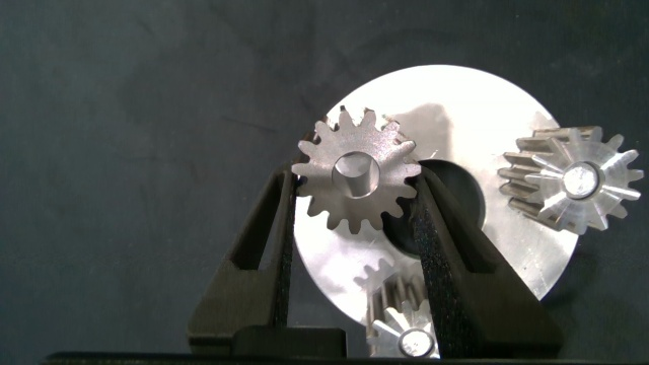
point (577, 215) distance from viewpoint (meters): 0.128
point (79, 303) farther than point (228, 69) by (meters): 0.026
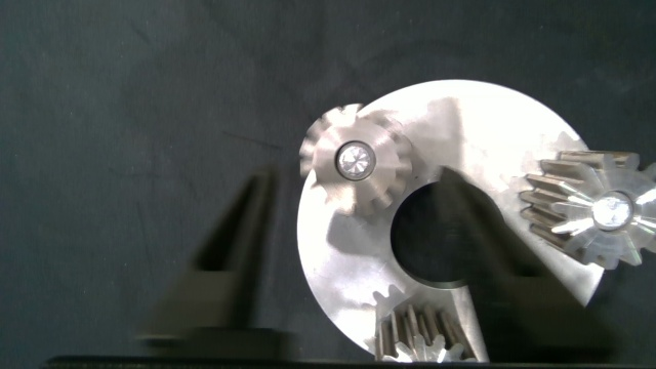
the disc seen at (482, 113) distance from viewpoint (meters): 0.143
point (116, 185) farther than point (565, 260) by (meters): 0.027
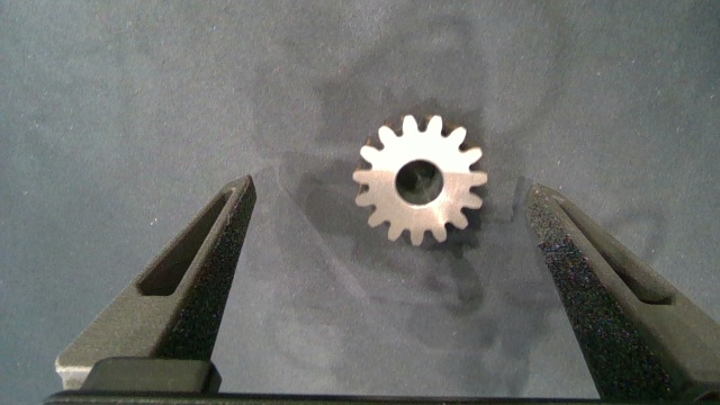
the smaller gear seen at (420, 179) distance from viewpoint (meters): 0.133
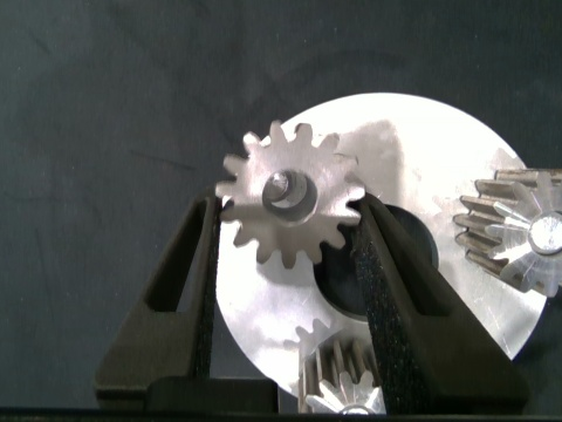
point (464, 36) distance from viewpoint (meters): 0.159
